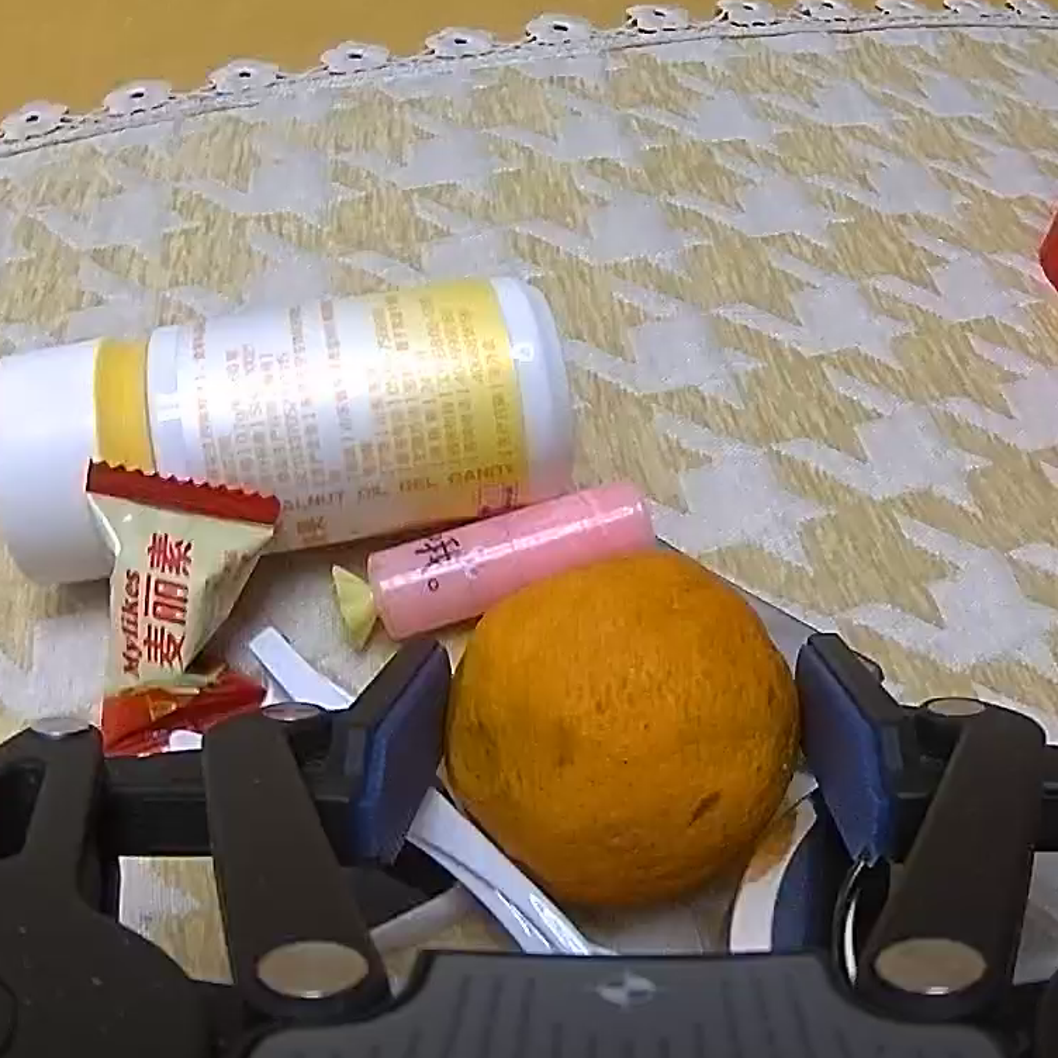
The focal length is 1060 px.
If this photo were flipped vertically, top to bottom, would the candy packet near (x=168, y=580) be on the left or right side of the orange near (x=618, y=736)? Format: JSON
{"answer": "left"}

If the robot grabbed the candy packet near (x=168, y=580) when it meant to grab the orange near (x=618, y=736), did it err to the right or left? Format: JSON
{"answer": "left"}

